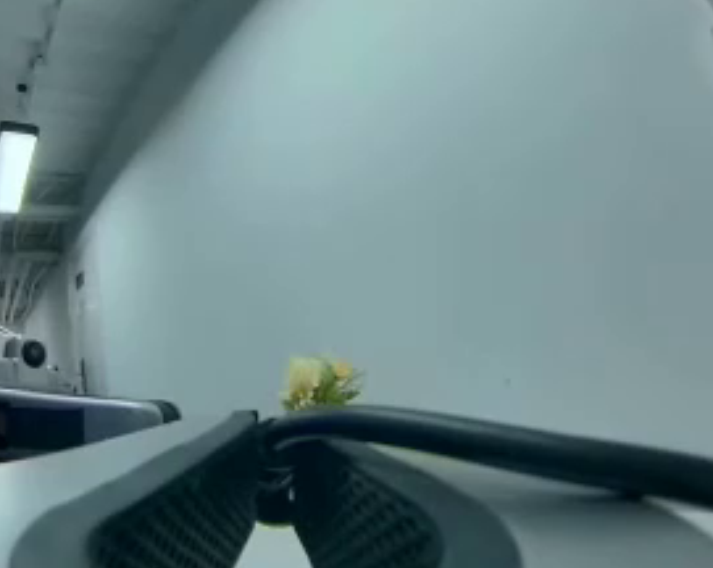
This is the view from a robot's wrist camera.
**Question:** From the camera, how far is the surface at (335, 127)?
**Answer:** 93.7 cm

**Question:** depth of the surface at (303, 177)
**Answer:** 101.8 cm

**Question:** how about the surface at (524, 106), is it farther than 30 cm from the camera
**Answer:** yes

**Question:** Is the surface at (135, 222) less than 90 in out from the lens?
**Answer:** yes

